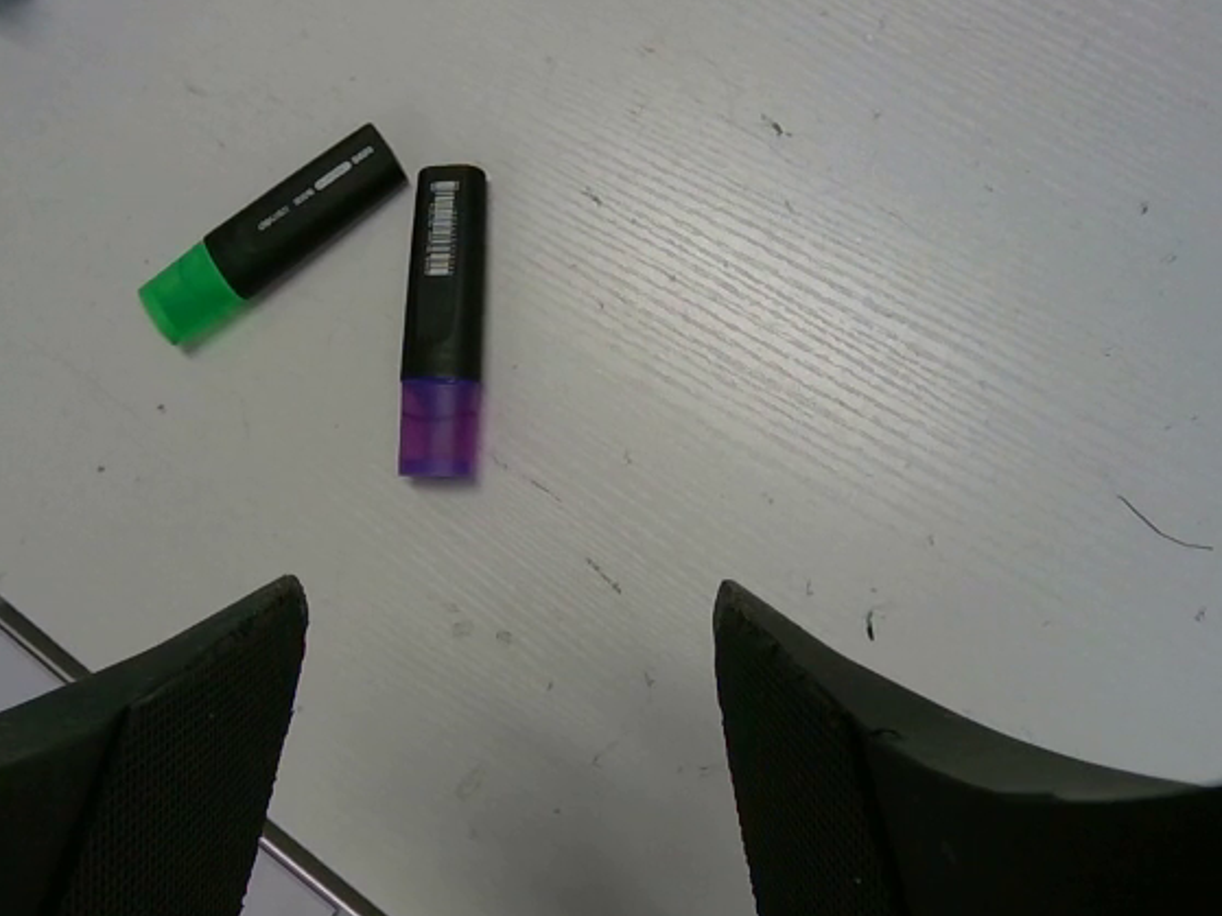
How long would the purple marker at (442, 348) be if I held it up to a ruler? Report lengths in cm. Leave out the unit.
10.4
